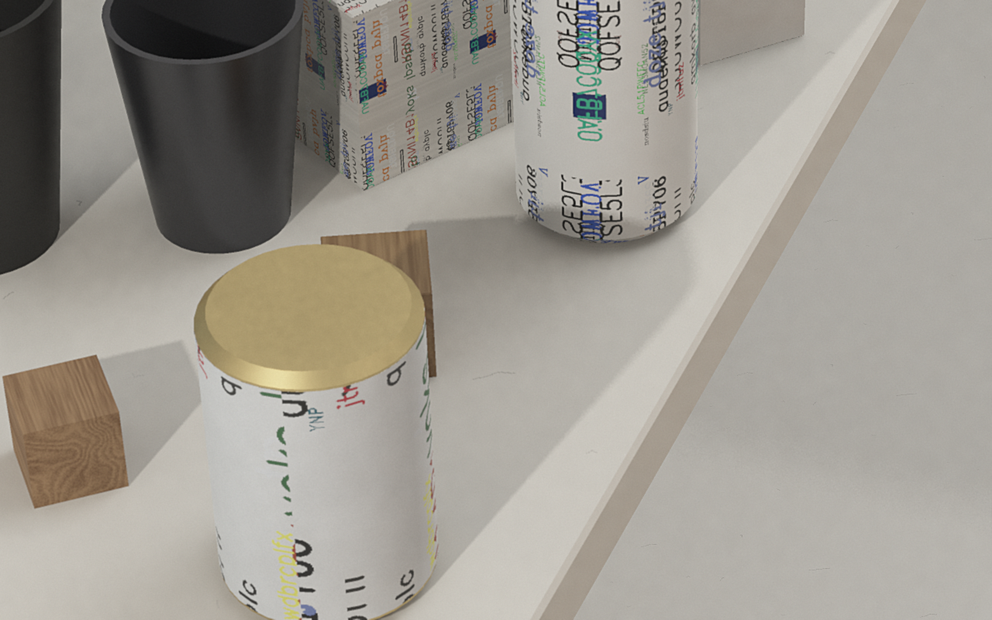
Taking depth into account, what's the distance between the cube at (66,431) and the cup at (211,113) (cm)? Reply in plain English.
A string stretched from the cube at (66,431) to the cup at (211,113) would measure 14.4 centimeters.
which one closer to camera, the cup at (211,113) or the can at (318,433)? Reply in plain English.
Of the cup at (211,113) and the can at (318,433), nearest the camera position is the can.
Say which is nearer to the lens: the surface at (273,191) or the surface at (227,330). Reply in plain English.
Of the surface at (273,191) and the surface at (227,330), the camera is closer to the surface at (227,330).
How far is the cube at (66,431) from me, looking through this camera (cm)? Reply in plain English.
The distance between the lens and the cube at (66,431) is 116.2 centimeters.
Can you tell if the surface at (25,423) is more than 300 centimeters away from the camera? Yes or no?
No
